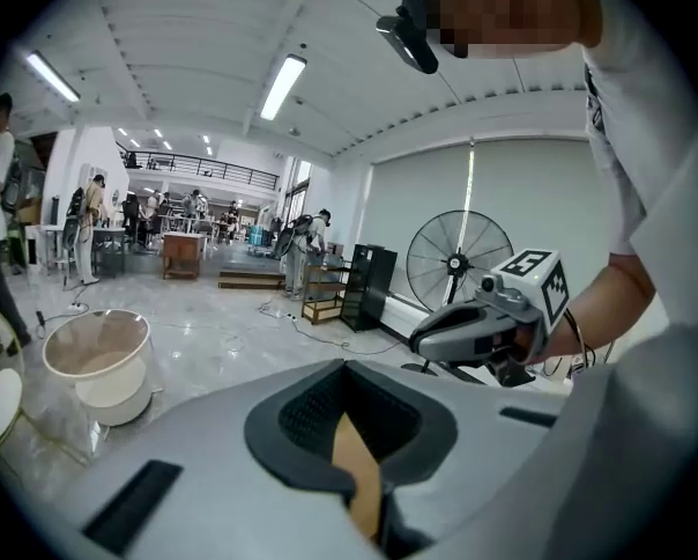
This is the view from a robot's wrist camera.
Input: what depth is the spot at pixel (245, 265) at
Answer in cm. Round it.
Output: 335 centimetres
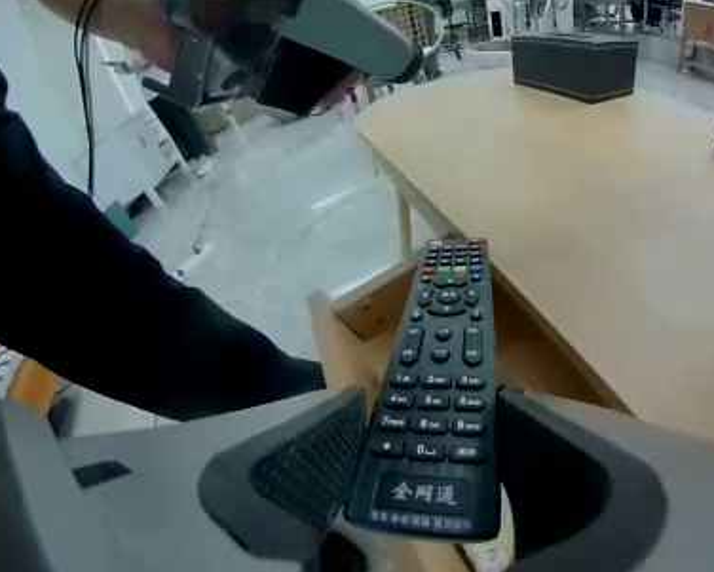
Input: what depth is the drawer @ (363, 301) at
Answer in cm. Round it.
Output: 27 centimetres
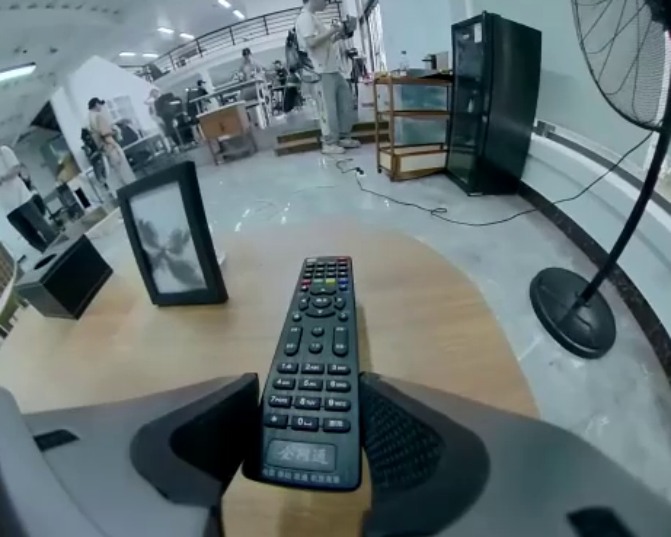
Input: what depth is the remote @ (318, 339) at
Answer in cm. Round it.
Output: 12 centimetres
